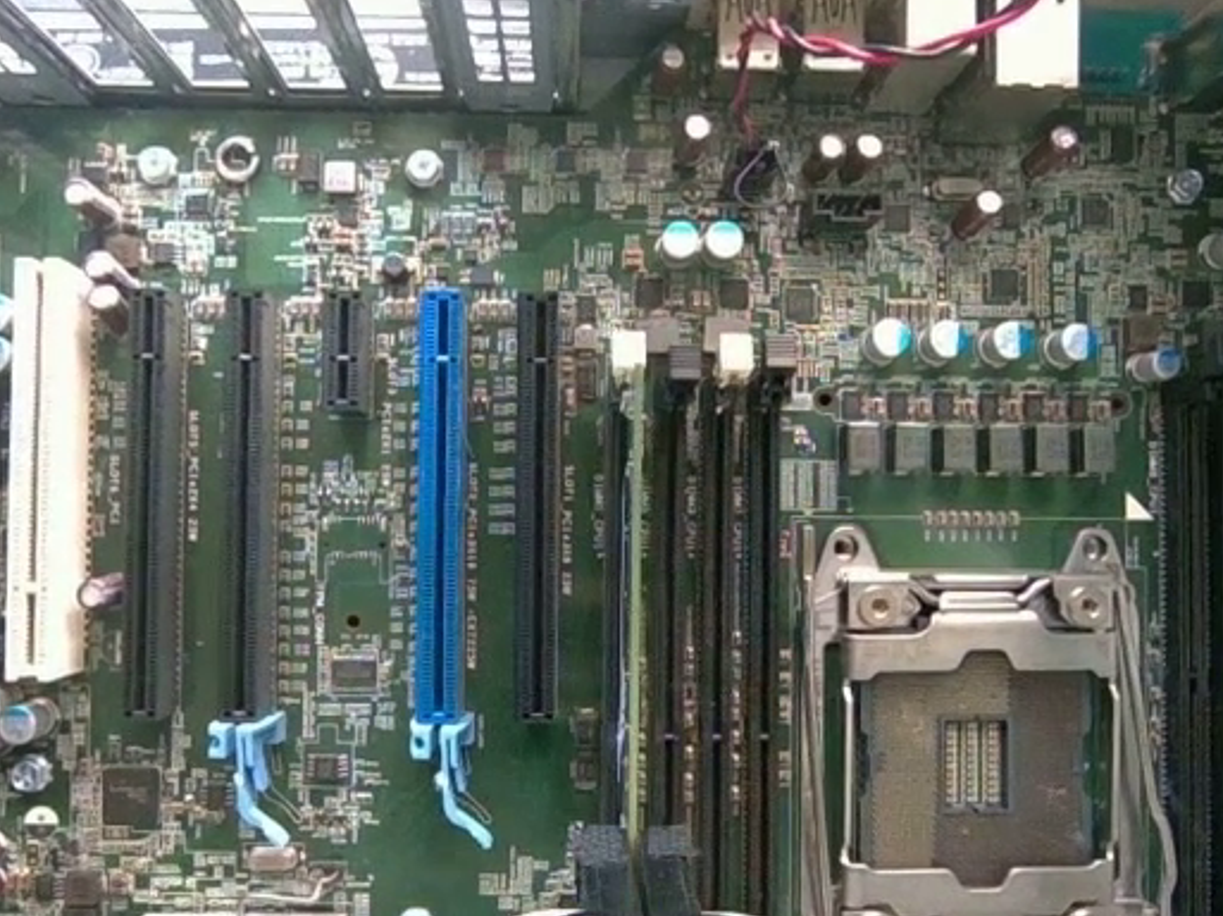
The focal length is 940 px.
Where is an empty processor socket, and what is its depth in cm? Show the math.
Position in the image: (983, 747)
Opposite edges: (799, 744), (1116, 750)
Size in pixels = √((1116 − 799)² + (750 − 744)²) = 317 px
Physical size ≈ 7.1 cm
Depth = focal length × physical size ÷ size in pixels = 940 × 7.1 ÷ 317 = 21.1 cm
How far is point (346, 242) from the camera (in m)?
0.207
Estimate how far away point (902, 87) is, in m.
0.198
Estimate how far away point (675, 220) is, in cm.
20.9
